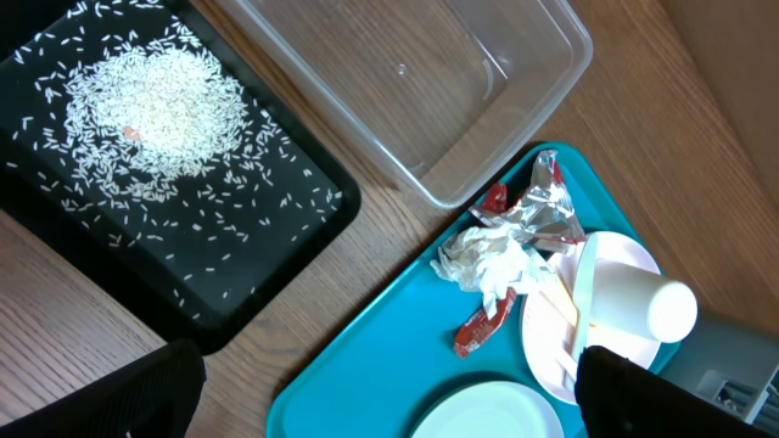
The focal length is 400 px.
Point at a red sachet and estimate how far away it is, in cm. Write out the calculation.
Pixel: (469, 342)
Opposite edges: (455, 352), (515, 292)
Size in the image = sqrt((515 - 455)^2 + (352 - 292)^2) = 85 px
Real size ≈ 8.2 cm
Depth = focal length * real size / size in the image = 400 * 8.2 / 85 = 38.6 cm
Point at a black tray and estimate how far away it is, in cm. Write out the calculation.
Pixel: (179, 304)
Opposite edges: (46, 241), (236, 56)
Size in the image = sqrt((236 - 46)^2 + (241 - 56)^2) = 265 px
Real size ≈ 19.7 cm
Depth = focal length * real size / size in the image = 400 * 19.7 / 265 = 29.7 cm
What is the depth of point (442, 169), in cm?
37.6
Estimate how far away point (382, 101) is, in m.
0.364
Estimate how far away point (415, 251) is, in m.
0.382
